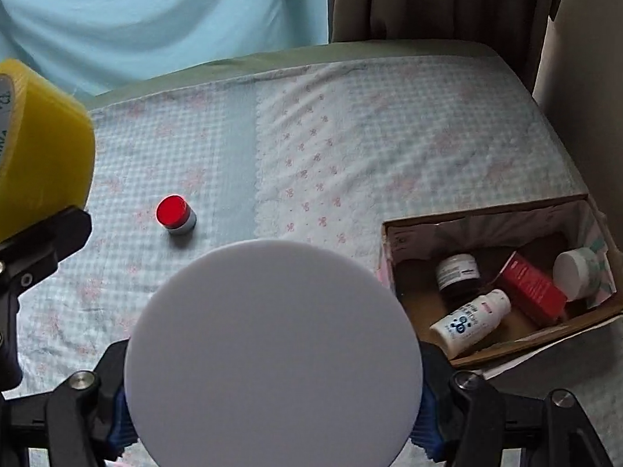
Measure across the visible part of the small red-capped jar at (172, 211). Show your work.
Real size ≈ 6.5 cm
Edges: (161, 200), (191, 231)
Size in the image = √((191 − 161)² + (231 − 200)²) = 43 px
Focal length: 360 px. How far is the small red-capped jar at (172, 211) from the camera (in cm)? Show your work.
Distance from the camera = focal length × real size / size in the image = 360 × 6.5 / 43 = 54.4 cm
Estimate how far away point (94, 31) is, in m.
0.839
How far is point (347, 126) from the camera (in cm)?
57.2
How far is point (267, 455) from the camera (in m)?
0.065
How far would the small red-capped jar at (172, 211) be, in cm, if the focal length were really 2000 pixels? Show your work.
Distance from the camera = focal length × real size / size in the image = 2000 × 6.5 / 43 = 302.3 cm
